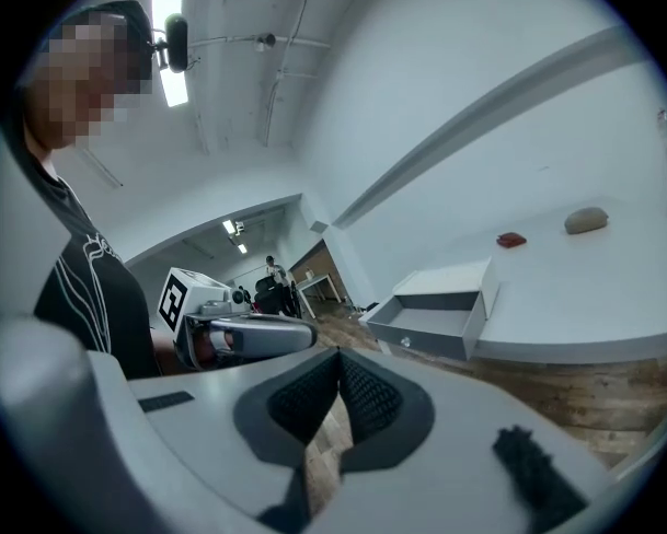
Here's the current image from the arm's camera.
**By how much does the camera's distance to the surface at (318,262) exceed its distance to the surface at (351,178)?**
about 6.9 ft

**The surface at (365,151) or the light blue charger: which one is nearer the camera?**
not in this picture

